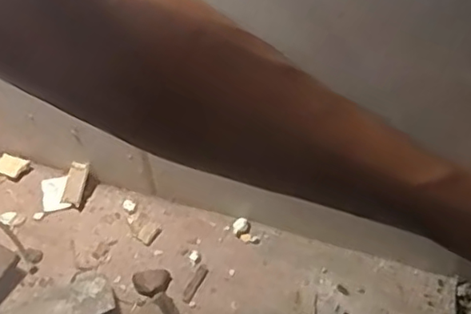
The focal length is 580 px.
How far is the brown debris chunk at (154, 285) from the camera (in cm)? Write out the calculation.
Endpoints: (132, 280), (171, 280)
Real size ≈ 3.0 cm
Size in pixels = 171 - 132 = 39 px
Depth = focal length · real size / size in pixels = 580 · 3.0 / 39 = 44.6 cm
